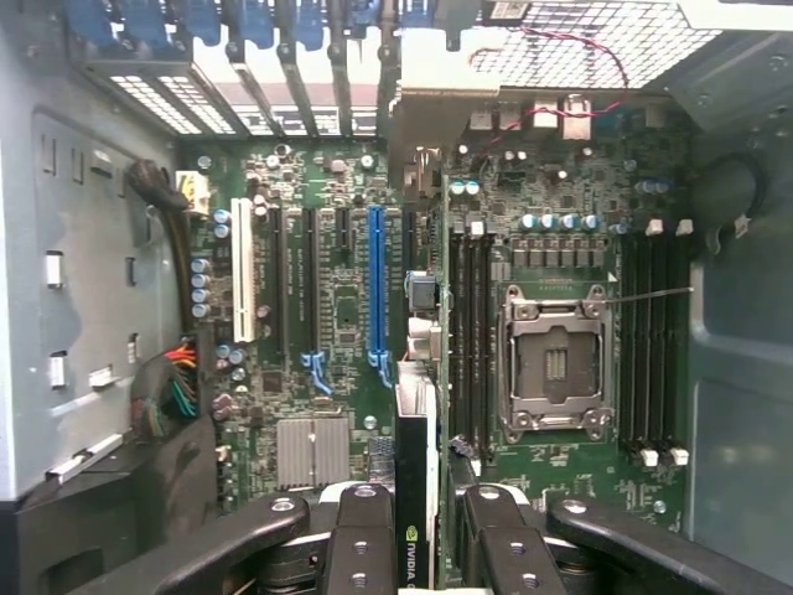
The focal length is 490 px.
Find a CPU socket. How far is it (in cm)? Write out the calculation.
Position in the image: (554, 341)
Edge pixels: (555, 300), (555, 429)
Apparent size = 429 - 300 = 129 px
Actual size ≈ 8.4 cm
Depth = focal length × actual size / apparent size = 490 × 8.4 / 129 = 31.9 cm
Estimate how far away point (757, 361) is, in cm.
26.8
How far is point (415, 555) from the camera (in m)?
0.119
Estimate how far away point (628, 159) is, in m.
0.315
